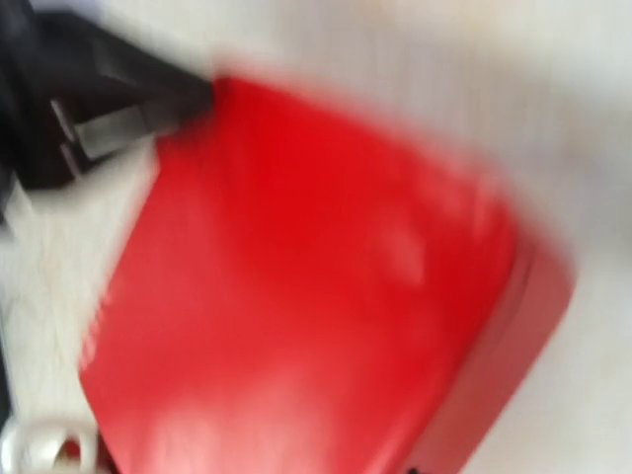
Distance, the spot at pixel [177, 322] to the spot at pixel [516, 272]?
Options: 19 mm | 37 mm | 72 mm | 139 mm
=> 139 mm
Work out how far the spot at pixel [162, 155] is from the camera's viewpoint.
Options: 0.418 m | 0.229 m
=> 0.229 m
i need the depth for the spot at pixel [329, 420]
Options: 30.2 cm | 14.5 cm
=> 14.5 cm
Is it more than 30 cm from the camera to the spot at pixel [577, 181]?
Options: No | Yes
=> No
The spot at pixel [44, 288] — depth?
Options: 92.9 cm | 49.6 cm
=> 49.6 cm
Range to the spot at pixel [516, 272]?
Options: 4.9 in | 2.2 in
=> 4.9 in
